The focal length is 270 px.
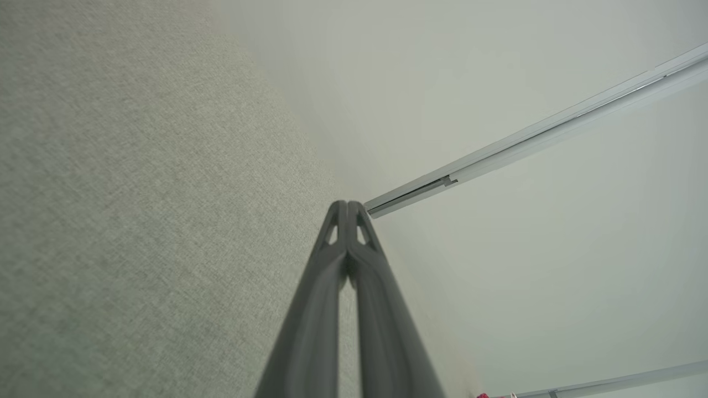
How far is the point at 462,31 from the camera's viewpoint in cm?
57.6

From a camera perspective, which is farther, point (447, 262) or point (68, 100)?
point (447, 262)

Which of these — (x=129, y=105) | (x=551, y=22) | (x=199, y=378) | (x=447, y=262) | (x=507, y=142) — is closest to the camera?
(x=199, y=378)

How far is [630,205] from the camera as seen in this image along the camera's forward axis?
68.8cm

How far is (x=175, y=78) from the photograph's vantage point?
0.221 metres

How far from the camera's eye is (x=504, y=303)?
0.910 meters

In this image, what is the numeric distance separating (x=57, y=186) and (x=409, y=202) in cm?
73.9

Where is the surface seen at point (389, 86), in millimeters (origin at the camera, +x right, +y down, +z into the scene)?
(84, -243, 651)

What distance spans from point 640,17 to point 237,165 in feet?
2.606

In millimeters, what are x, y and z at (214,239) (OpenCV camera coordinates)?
(-95, 36, 183)

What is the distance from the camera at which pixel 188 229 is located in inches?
6.73

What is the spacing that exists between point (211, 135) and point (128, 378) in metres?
0.172

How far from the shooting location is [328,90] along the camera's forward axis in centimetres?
67.5

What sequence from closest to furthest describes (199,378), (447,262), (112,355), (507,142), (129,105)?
1. (112,355)
2. (199,378)
3. (129,105)
4. (507,142)
5. (447,262)

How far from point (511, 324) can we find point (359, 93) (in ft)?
3.112

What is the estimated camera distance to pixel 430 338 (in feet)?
1.404

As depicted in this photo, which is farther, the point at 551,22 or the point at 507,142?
the point at 507,142

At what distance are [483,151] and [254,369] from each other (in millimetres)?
686

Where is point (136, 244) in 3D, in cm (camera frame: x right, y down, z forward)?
(-11.8, 3.1, 14.2)

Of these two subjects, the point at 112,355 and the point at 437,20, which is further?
the point at 437,20

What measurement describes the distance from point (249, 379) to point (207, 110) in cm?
21.1

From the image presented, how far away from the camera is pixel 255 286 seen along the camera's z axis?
0.194 meters

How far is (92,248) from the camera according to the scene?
0.125 meters
